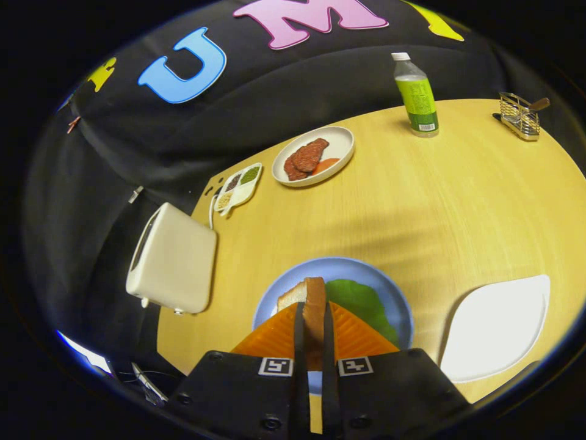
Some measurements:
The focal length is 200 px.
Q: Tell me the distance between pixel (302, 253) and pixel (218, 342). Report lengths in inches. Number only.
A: 9.3
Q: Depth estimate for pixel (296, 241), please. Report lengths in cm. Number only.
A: 31.5
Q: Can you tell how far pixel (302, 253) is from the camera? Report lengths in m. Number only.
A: 0.293
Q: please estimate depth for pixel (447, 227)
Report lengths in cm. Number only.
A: 19.2
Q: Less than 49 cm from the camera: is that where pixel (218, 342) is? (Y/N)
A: Y.
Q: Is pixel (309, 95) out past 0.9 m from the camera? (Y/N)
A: N.
